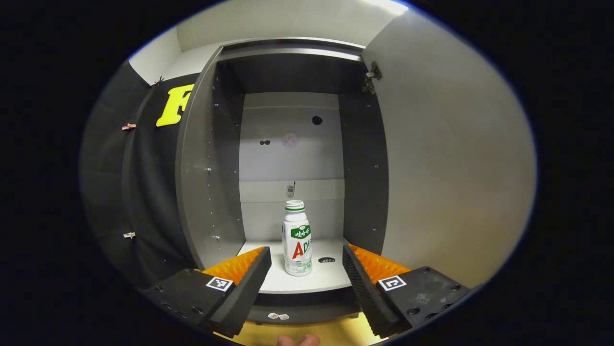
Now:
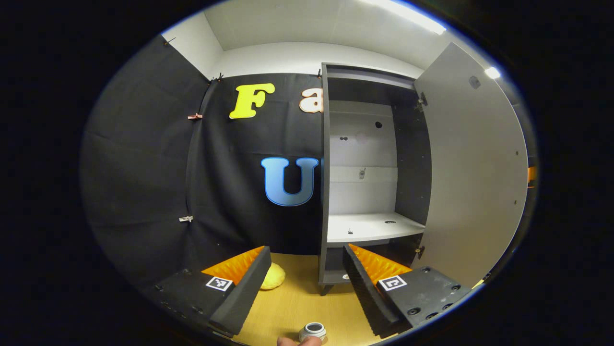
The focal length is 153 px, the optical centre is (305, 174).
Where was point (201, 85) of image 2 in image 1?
[141, 92]
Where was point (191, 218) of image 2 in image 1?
[133, 234]
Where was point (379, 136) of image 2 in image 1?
[317, 136]
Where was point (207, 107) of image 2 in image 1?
[141, 115]
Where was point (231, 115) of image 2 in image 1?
[158, 122]
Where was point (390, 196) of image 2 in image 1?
[334, 219]
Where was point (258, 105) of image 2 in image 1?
[183, 108]
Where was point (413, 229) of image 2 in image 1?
hidden
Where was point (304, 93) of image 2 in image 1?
hidden
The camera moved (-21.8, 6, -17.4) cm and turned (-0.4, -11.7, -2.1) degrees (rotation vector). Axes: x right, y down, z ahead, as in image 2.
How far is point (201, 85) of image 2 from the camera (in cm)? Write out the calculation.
Same point in image 1: (141, 92)
Lens distortion: too large to triangulate
Estimated depth ≈ 75.7 cm
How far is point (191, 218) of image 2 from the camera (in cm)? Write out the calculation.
Same point in image 1: (133, 234)
Lens distortion: too large to triangulate
Estimated depth ≈ 74.6 cm
